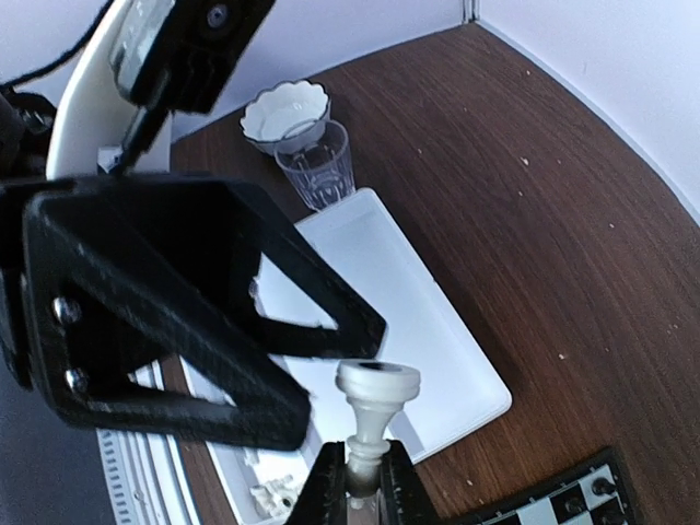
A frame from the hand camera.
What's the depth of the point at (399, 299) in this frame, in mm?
About 382 mm from the camera.
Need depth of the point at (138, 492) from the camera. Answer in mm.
The depth is 321 mm.
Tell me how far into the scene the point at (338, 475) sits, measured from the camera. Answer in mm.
73 mm, roughly.
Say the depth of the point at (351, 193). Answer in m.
The depth is 0.441 m.
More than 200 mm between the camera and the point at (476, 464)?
yes
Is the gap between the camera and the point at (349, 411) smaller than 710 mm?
yes
